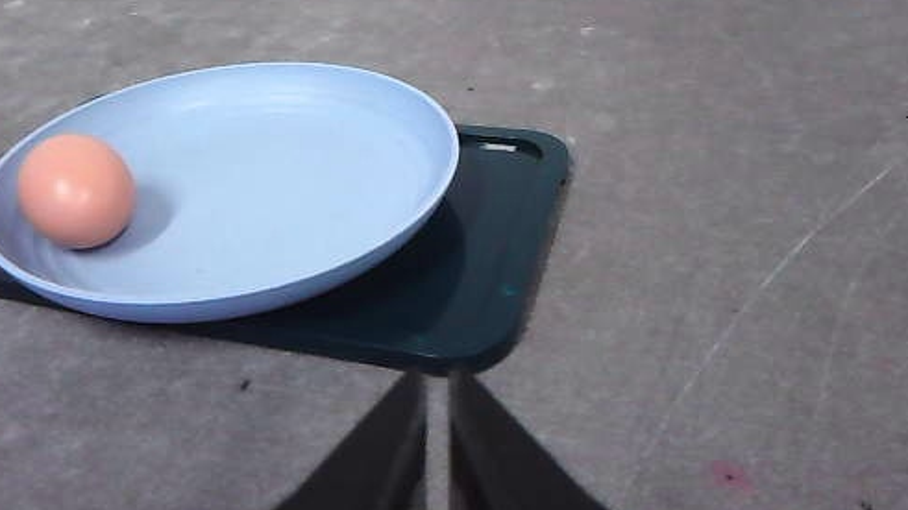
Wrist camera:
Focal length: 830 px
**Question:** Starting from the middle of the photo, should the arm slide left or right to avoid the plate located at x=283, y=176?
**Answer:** right

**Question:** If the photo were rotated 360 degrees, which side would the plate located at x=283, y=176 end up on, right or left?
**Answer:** left

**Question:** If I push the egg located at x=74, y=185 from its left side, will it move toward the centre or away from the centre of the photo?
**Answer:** toward the centre

